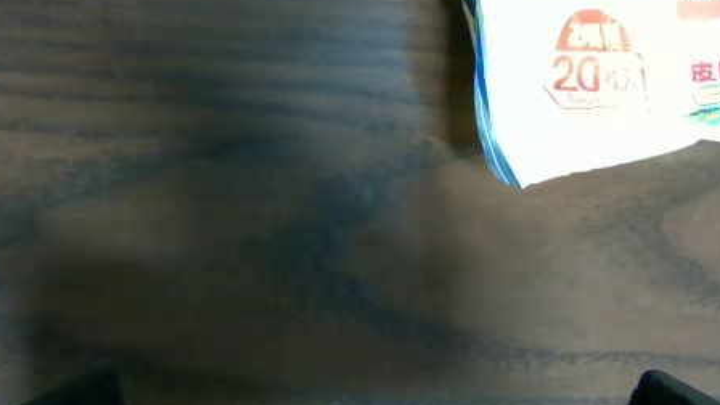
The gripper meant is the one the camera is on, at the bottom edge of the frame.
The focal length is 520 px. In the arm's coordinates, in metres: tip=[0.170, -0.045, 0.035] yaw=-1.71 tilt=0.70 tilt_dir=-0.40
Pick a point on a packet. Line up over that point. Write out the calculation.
Packet: pixel (669, 36)
Where the gripper would land: (330, 376)
Gap right in the picture: about 0.095 m
Gap up in the picture: about 0.097 m
Picture right, in the arm's axes = (cos(yaw), sin(yaw)) = (cos(-1.71), sin(-1.71)) = (-0.139, -0.990)
Picture up, in the arm's axes = (-sin(yaw), cos(yaw)) = (0.990, -0.139)
Move = gap right * picture right + gap up * picture up = 0.095 * (-0.139, -0.990) + 0.097 * (0.990, -0.139) = (0.083, -0.108) m
New position = tip + move = (0.170, -0.045) + (0.083, -0.108) = (0.253, -0.153) m
Length of the move = sqrt(0.083^2 + (-0.108)^2) = 0.136 m
Lined up already (within 0.02 m)? 0.136 >= 0.02, so no
